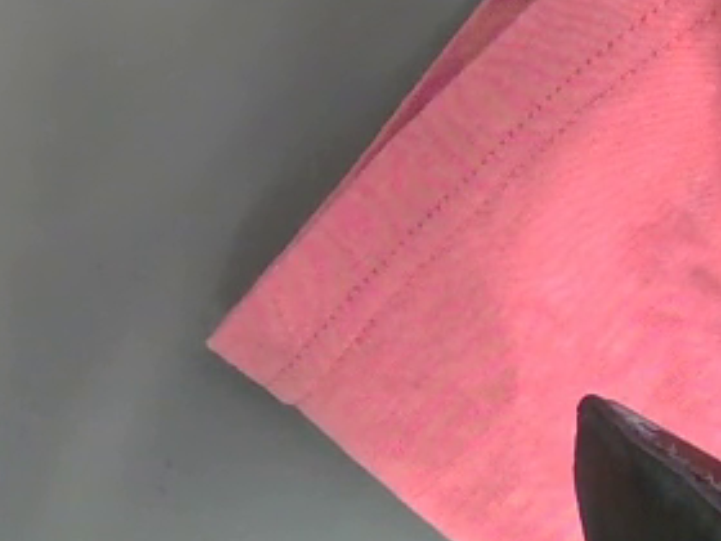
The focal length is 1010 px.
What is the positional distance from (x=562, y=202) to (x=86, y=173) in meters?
0.09

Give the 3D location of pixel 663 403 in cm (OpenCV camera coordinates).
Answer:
(5.4, 2.4, 18.5)

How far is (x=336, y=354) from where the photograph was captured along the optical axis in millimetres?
178

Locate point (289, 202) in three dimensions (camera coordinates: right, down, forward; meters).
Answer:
(-0.013, -0.012, 0.183)

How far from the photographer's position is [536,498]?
184 millimetres

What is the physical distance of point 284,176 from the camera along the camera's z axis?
0.18 m

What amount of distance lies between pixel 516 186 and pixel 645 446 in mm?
65

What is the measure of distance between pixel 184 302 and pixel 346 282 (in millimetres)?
30

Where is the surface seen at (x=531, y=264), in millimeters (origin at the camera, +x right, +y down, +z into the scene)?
(30, -1, 181)

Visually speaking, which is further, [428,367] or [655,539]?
[428,367]

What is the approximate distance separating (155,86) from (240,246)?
0.107ft

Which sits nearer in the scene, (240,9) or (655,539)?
(655,539)

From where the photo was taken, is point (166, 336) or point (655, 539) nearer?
point (655, 539)

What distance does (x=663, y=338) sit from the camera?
0.603ft

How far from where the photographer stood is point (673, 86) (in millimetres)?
177

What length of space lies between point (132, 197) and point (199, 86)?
0.02 meters

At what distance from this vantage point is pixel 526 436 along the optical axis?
7.20 inches

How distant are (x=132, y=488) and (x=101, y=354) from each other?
26 millimetres

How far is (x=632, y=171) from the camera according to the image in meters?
0.18

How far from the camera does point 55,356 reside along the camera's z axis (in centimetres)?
18.0

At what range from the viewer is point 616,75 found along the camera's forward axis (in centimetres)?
17.7
